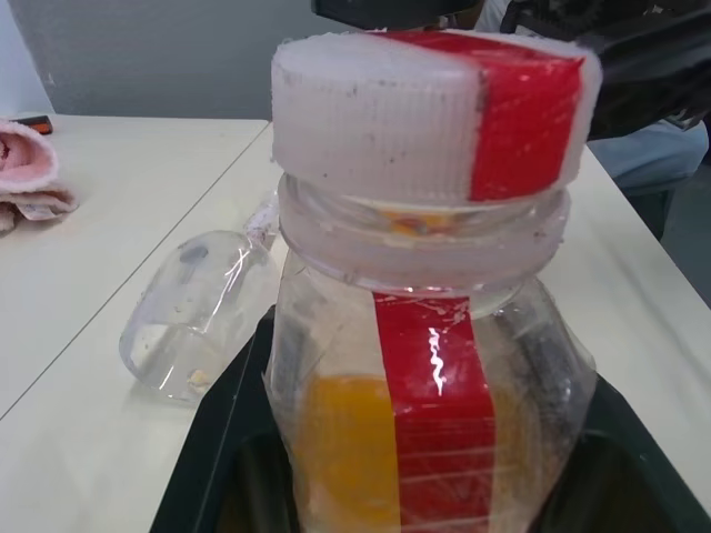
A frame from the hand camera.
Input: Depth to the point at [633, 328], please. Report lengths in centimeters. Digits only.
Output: 27.1
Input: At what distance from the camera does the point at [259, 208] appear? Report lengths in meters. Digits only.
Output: 0.407
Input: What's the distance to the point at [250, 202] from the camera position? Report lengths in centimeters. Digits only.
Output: 42.0
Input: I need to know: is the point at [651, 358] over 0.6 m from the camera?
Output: No
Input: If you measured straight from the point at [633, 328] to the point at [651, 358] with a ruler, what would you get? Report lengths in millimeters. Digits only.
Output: 24
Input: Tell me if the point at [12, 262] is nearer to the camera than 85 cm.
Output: Yes
